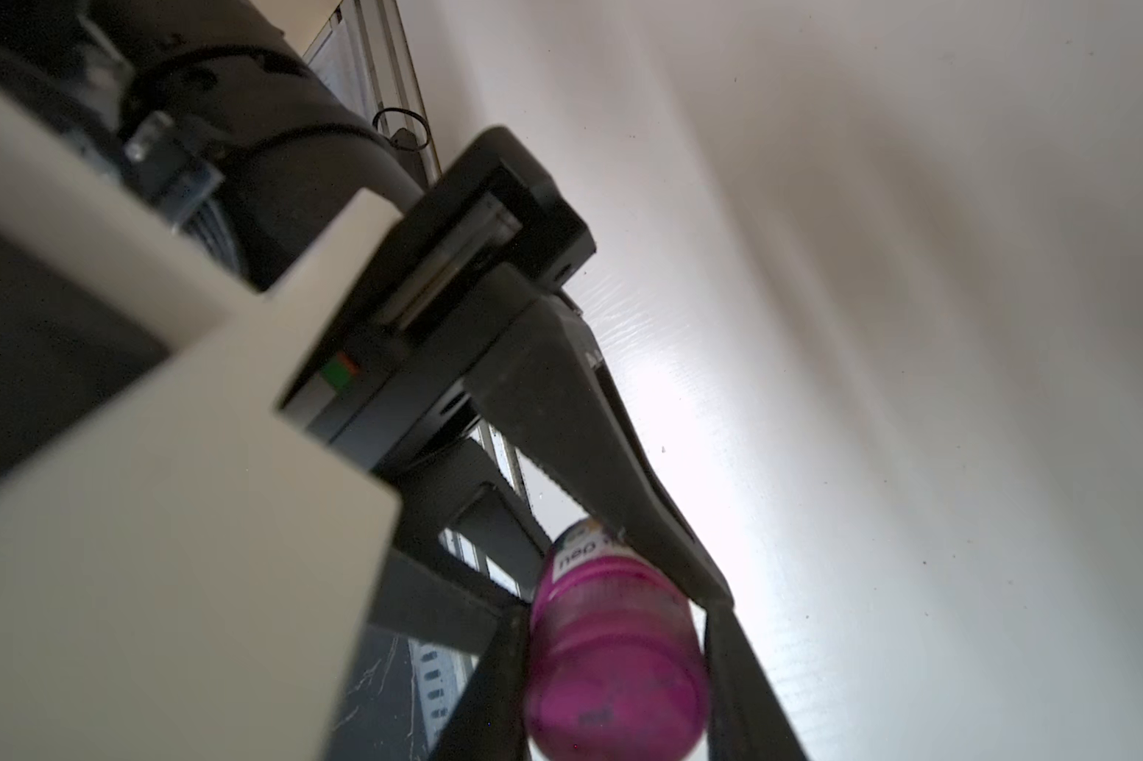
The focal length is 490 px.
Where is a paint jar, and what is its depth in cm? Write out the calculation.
Position in the image: (619, 681)
Edges: (530, 646), (703, 660)
Apparent size = sqrt((703 - 530)**2 + (660 - 646)**2) = 174 px
Actual size ~ 3.0 cm
Depth = focal length * actual size / apparent size = 490 * 3.0 / 174 = 8.4 cm
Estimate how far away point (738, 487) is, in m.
0.24
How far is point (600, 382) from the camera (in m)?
0.10
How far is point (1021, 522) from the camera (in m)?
0.18
